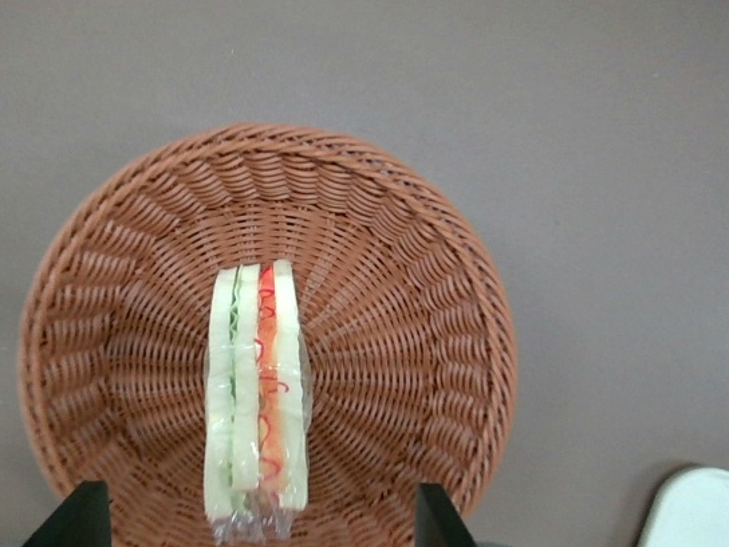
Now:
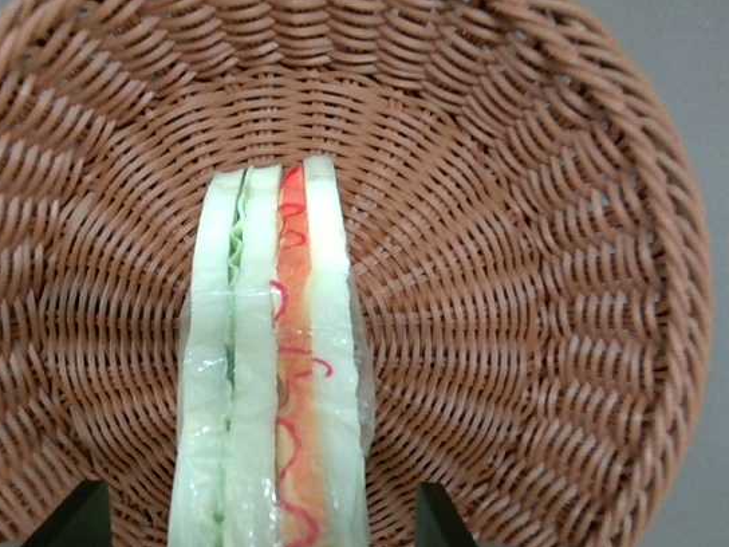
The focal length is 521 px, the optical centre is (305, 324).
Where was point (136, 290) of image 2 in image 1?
[170, 341]
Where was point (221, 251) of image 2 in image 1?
[225, 321]
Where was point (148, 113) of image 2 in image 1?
[176, 230]
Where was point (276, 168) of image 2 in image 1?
[257, 266]
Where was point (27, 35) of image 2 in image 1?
[113, 202]
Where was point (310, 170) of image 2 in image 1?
[277, 269]
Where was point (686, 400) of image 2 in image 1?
[505, 400]
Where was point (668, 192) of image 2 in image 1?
[482, 280]
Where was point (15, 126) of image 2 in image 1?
[100, 248]
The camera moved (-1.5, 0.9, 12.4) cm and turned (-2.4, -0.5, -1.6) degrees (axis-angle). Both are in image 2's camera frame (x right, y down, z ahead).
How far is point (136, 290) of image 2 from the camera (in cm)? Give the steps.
Match in image 1: (170, 341)
Lens distortion: small
Without the rotation = (170, 341) rotated by (2.4, 0.5, 1.6) degrees = (175, 315)
Parallax in x = 175 - 136 = 39 px
Pixels from centre = 175 - 305 = -130 px
Depth = (focal length · move right - pixels from centre · move ahead) / parallax = (521 · (-1.5) - (-130) · 12.4) / 39 = (-781.5 - (-1612)) / 39 = 830.5 / 39 = 21.3 cm
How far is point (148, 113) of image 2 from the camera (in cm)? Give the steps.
Match in image 1: (176, 230)
Lens distortion: small
Without the rotation = (176, 230) rotated by (2.4, 0.5, 1.6) degrees = (183, 204)
Parallax in y = 204 - 113 = 91 px
Pixels from centre = 204 - 324 = -120 px
Depth = (focal length · move down - pixels from centre · move ahead) / parallax = (521 · 0.9 - (-120) · 12.4) / 91 = (468.9 - (-1488)) / 91 = 1956.9 / 91 = 21.5 cm
